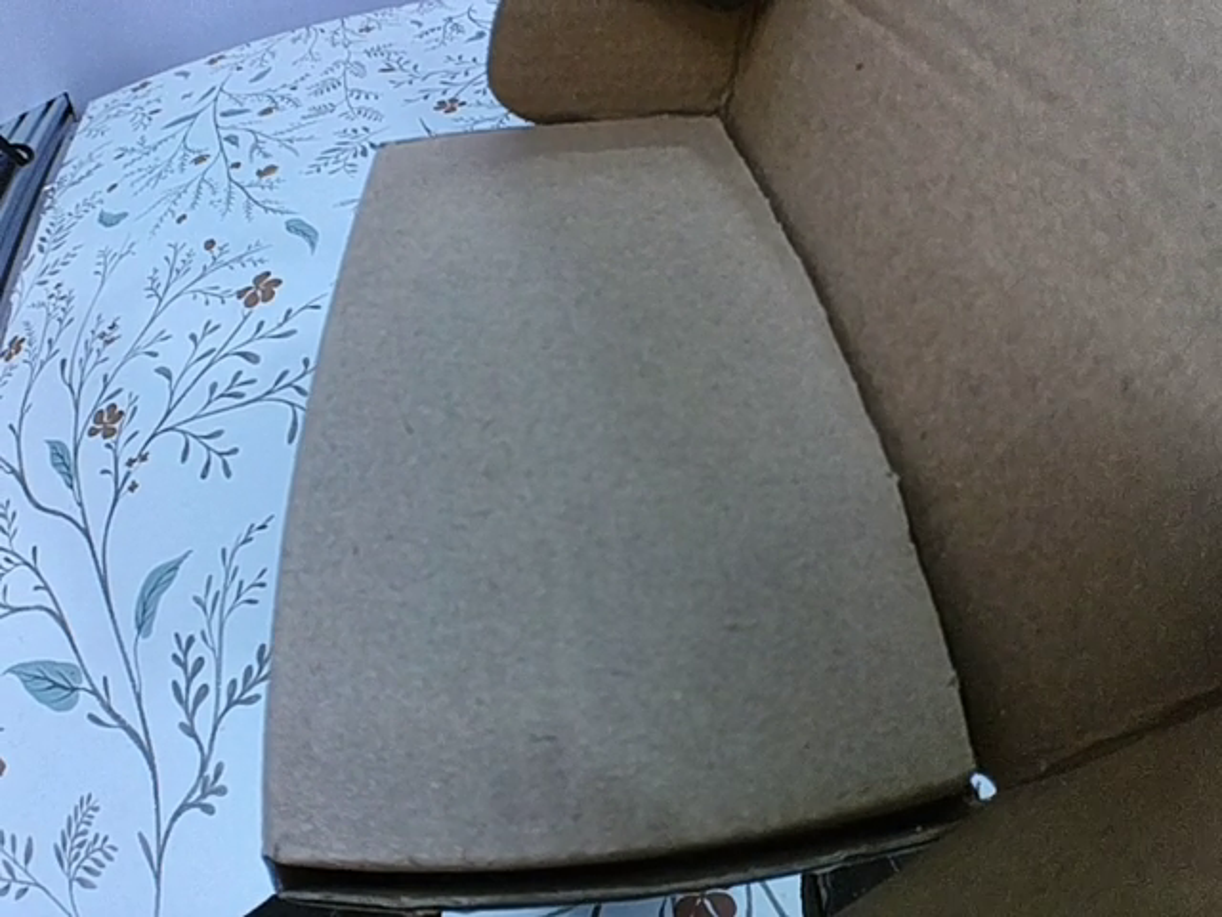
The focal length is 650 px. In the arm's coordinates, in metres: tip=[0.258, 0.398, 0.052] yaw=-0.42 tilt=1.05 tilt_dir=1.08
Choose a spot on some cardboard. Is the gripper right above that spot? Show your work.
Cardboard: at (608, 635)
Where the gripper would land: (621, 790)
Offset right in the picture ≈ -0.007 m
Offset up in the picture ≈ 0.007 m
Picture right, in the arm's axes = (cos(yaw), sin(yaw)) = (cos(-0.42), sin(-0.42)) = (0.913, -0.408)
Picture up, in the arm's axes = (-sin(yaw), cos(yaw)) = (0.408, 0.913)
Move = offset right × picture right + offset up × picture up = -0.007 × (0.913, -0.408) + 0.007 × (0.408, 0.913) = (-0.004, 0.009) m
Goal = tip + move = (0.258, 0.398) + (-0.004, 0.009) = (0.254, 0.407) m
Length of the move = √((-0.004)² + 0.009²) = 0.010 m
Lined up (within 0.02 m)? 0.010 < 0.02, so yes
